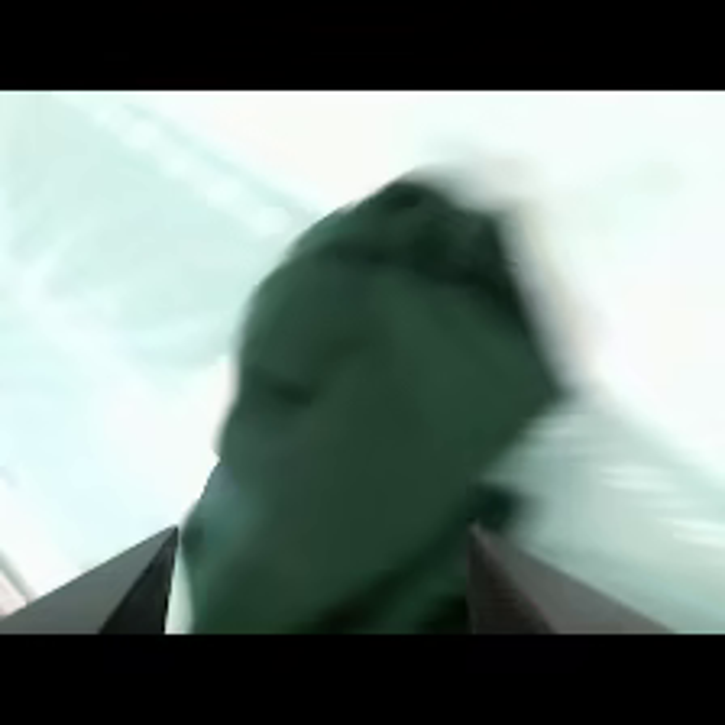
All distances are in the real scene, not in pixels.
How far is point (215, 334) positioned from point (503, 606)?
0.807ft

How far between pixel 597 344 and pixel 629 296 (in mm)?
20

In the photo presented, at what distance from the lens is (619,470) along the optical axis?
27.0cm

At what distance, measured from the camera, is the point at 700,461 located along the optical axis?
25.5 cm

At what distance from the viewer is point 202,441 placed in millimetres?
384

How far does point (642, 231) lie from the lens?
259mm

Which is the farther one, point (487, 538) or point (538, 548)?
point (538, 548)

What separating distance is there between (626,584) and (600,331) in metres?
0.093

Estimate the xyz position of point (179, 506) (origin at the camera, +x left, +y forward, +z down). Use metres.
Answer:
(0.072, 0.394, 0.055)

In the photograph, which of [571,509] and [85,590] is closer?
[85,590]

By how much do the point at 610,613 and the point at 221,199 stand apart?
0.971 ft

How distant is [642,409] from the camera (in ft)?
0.866

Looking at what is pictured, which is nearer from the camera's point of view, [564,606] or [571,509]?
[564,606]

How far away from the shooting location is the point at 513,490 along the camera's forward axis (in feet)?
0.927

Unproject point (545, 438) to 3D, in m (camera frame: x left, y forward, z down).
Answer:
(-0.088, 0.282, 0.014)

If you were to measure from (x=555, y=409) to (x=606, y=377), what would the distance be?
22mm

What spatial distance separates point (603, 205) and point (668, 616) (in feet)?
0.488

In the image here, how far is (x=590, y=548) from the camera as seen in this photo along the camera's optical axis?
279mm

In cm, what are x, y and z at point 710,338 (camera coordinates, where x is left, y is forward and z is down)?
(-13.3, 25.0, -2.2)

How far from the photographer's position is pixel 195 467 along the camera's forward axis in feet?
1.273

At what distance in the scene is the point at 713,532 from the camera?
10.06 inches
